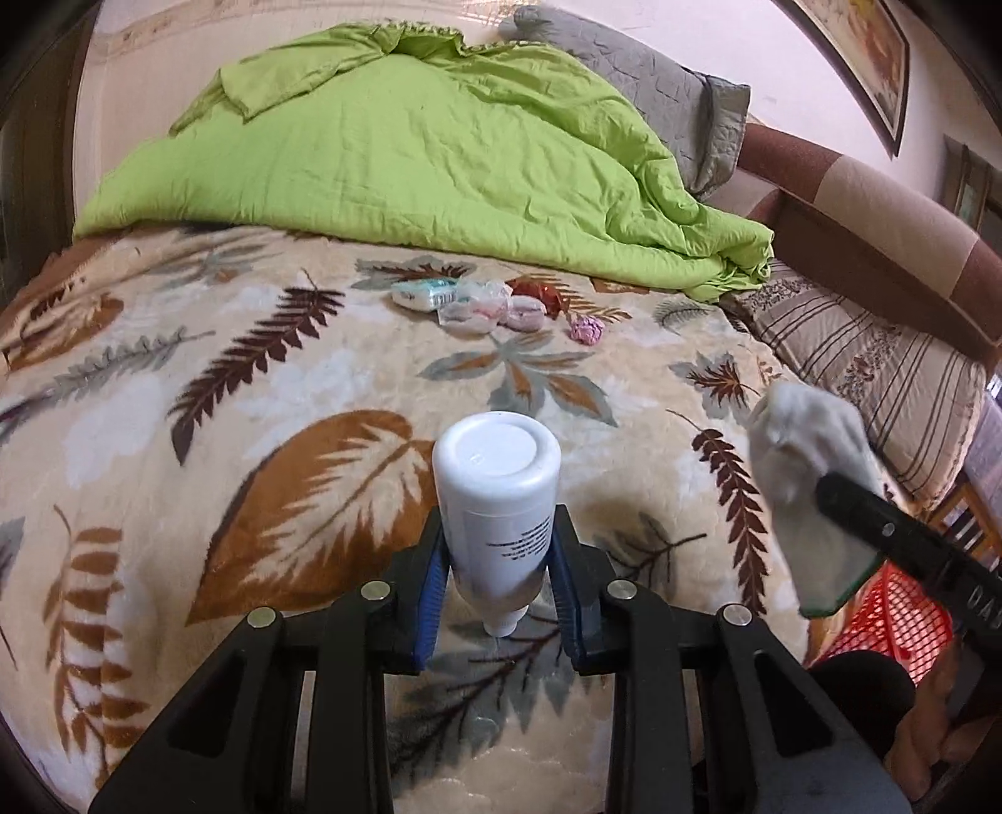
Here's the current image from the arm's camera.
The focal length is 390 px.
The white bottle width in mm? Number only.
27

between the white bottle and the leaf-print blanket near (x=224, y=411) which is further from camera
leaf-print blanket

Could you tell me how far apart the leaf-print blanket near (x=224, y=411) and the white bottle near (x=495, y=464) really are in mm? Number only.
201

